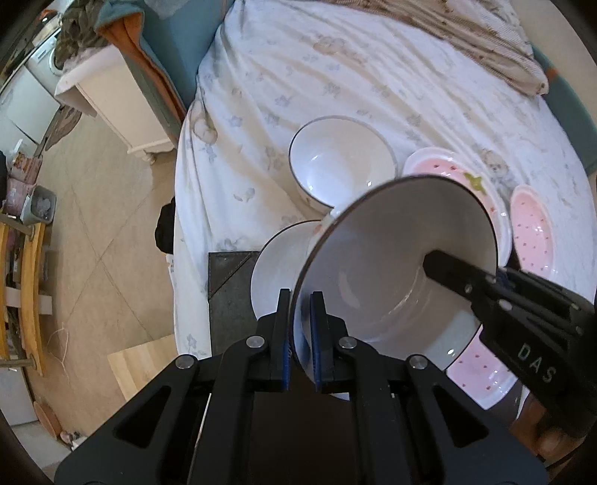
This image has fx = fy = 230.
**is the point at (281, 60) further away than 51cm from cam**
no

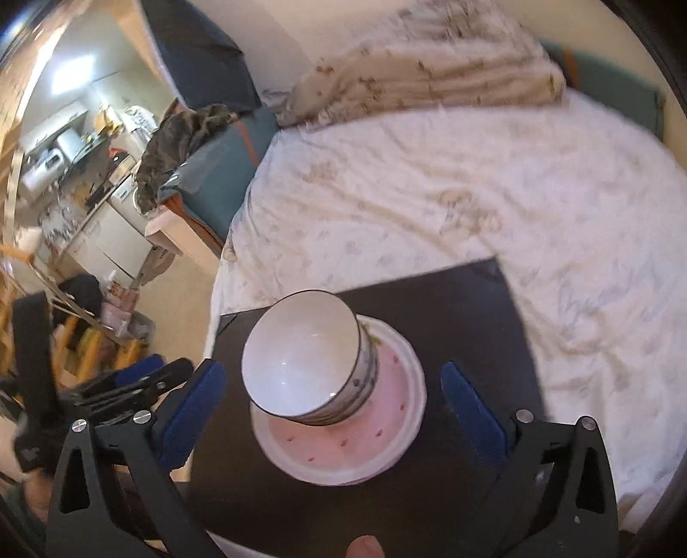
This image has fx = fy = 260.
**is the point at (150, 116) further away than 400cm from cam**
no

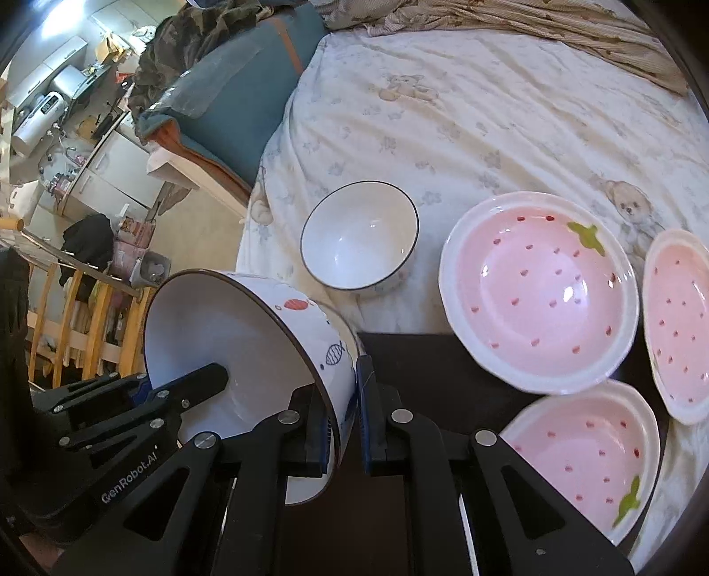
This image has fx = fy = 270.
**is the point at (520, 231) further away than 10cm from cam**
yes

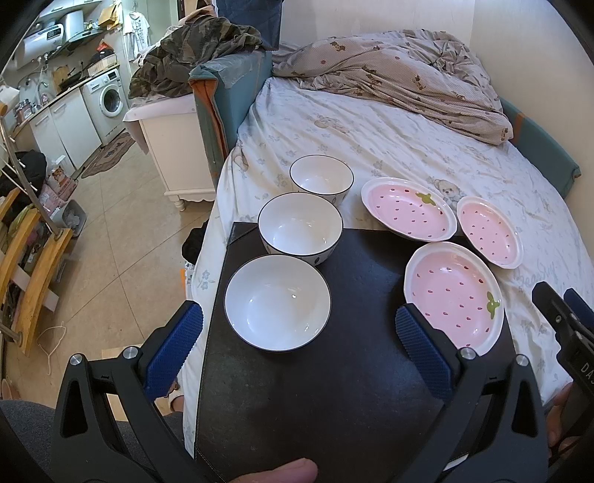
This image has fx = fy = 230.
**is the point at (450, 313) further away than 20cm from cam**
yes

